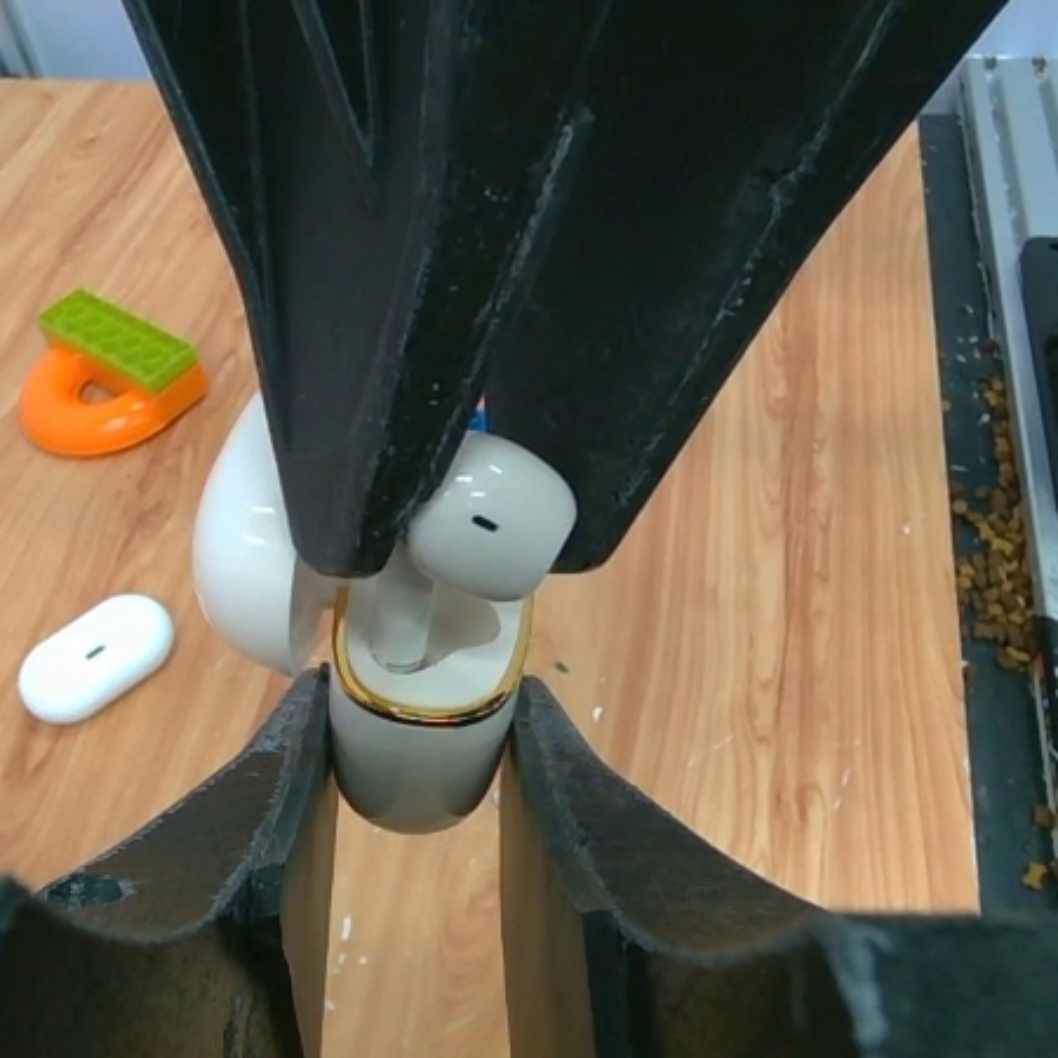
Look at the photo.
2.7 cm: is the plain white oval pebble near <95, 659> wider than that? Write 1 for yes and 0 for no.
1
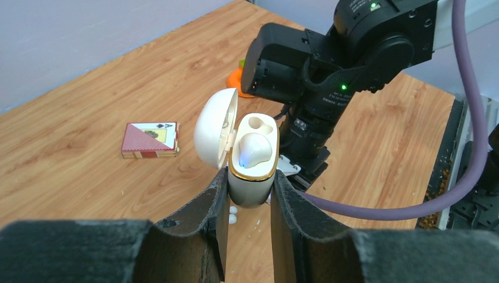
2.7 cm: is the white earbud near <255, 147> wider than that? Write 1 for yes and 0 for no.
0
